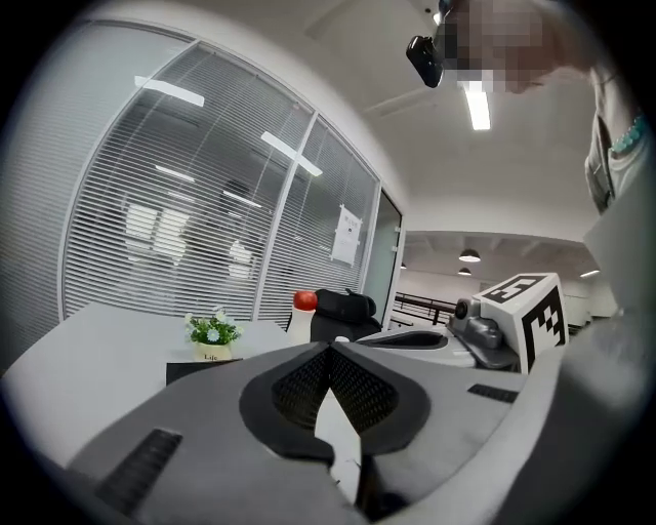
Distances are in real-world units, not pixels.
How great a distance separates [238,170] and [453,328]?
107.2 cm

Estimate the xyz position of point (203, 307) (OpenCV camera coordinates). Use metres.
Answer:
(-0.670, 0.234, 0.668)

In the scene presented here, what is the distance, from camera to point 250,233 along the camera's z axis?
0.831 metres

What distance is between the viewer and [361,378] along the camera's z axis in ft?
0.226

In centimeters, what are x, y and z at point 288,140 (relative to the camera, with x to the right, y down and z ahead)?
(-29.6, -87.4, 91.6)

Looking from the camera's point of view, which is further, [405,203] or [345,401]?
[405,203]

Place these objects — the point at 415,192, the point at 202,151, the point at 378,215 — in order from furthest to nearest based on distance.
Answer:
the point at 415,192 > the point at 378,215 > the point at 202,151

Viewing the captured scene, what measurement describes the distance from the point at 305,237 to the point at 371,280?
1.280 meters

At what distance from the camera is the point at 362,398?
0.066 m

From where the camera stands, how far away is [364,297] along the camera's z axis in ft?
2.816

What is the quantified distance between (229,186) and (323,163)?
799 millimetres

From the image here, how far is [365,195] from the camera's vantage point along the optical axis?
1.660 metres

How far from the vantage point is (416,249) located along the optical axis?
13.493 feet

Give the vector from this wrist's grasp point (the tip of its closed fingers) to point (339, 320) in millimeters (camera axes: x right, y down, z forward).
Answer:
(48, 276, 741)

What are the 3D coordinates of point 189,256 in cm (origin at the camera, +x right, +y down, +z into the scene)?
(-70.2, -3.1, 61.2)

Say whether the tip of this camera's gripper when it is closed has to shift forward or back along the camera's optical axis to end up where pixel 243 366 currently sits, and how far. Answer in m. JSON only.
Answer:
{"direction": "back", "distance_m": 0.046}

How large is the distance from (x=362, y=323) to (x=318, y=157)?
4.199 ft

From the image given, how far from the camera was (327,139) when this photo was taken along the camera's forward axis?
1181 mm

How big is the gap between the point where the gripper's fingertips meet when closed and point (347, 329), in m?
0.753

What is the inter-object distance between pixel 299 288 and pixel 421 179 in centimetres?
305.7

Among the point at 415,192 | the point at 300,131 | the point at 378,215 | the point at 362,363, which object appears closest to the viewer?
the point at 362,363

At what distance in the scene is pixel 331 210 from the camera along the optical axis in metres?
1.291

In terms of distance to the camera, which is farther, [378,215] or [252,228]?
[378,215]

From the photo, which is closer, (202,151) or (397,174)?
(202,151)

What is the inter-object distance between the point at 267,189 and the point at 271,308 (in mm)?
763

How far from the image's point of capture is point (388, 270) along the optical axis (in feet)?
8.005

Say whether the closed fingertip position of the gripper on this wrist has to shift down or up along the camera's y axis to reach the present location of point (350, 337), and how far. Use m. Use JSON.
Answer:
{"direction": "down", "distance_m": 0.333}
